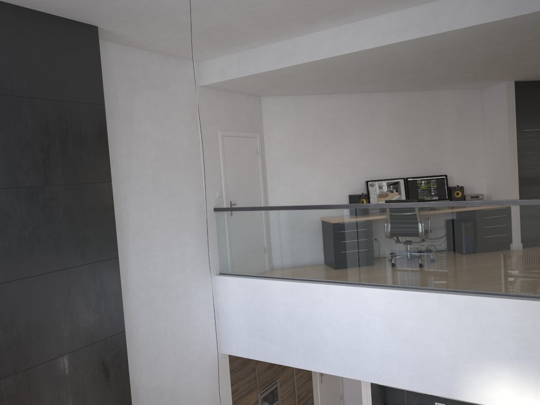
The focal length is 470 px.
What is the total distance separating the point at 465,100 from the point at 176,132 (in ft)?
16.6

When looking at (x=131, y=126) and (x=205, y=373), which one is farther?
(x=205, y=373)

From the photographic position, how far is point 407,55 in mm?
5213

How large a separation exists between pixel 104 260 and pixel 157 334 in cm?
137

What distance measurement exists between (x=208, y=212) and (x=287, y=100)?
2.35m

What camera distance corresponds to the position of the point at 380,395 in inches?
291

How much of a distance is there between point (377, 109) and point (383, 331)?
3954 mm

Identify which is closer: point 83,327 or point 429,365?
point 83,327

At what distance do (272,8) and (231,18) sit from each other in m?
0.43

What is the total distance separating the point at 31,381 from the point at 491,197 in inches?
284

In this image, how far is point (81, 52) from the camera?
4276 millimetres

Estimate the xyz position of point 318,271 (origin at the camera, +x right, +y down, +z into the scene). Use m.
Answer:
(0.57, 0.81, 5.46)

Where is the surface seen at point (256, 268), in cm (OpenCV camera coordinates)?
(-17, 84, 596)

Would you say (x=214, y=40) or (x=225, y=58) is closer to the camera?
(x=214, y=40)

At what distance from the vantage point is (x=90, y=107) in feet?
14.2

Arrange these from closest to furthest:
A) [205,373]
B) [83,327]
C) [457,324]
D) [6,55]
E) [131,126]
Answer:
[6,55]
[83,327]
[457,324]
[131,126]
[205,373]

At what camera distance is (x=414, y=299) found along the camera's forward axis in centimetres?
476

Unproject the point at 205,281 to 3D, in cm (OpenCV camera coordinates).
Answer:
(-84, 102, 606)

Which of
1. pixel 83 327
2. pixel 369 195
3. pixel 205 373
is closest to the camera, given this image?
pixel 83 327

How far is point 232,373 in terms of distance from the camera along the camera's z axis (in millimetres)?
6479

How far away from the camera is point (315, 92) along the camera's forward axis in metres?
7.20

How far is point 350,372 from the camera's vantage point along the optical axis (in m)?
5.23

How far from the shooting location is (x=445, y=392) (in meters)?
4.66
